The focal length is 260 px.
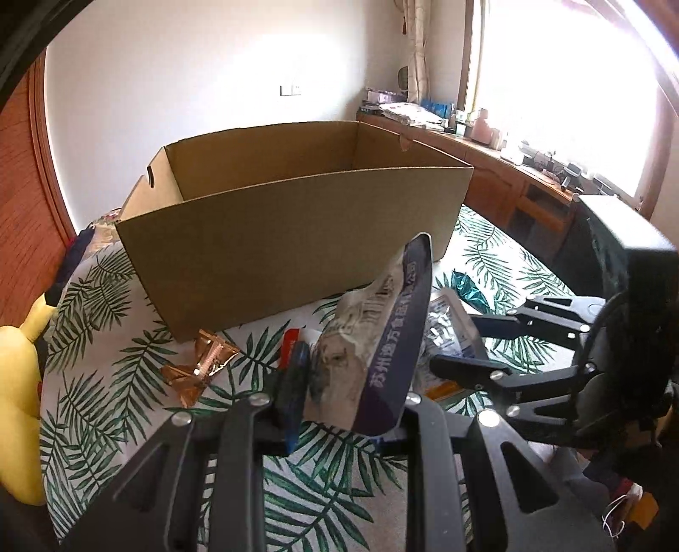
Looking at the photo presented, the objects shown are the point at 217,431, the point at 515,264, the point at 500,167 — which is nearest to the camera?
the point at 217,431

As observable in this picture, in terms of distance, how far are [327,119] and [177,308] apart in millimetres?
2173

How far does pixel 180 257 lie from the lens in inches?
5.67

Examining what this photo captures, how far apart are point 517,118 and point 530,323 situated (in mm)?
1858

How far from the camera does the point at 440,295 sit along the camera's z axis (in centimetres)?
18.8

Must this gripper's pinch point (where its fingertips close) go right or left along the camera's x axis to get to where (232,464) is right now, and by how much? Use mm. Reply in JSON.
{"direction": "left", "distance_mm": 25}

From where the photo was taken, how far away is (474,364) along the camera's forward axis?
134mm

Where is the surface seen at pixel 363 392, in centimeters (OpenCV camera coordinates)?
(0.8, 3.2, 7.0)

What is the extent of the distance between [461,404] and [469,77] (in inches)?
80.44

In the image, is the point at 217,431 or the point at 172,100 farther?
the point at 172,100

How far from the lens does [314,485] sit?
0.411 feet

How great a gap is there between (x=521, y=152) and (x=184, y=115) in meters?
2.160

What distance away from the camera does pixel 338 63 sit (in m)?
1.536

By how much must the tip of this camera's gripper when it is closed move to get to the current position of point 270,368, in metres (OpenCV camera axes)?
(-0.051, 0.031, 0.057)

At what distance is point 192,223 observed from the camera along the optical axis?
0.440 feet

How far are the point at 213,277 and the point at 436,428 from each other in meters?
0.162

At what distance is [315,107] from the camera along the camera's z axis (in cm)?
174.2

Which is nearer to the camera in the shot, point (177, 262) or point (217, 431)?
point (217, 431)

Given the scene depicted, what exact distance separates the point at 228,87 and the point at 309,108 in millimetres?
675

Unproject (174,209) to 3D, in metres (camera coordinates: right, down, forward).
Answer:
(-0.093, -0.041, 0.123)

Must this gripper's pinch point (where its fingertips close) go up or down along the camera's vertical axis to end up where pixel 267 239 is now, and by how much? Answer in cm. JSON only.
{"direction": "up", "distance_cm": 6.3}

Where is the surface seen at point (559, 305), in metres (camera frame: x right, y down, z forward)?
(0.170, 0.018, 0.144)

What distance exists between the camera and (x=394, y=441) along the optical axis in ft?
0.205

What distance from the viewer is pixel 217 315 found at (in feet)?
0.634

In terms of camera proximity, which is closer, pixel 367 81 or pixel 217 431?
pixel 217 431

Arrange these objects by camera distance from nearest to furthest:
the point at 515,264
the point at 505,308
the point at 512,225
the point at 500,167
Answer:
the point at 505,308 → the point at 515,264 → the point at 500,167 → the point at 512,225

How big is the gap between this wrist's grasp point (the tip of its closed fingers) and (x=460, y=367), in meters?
0.079
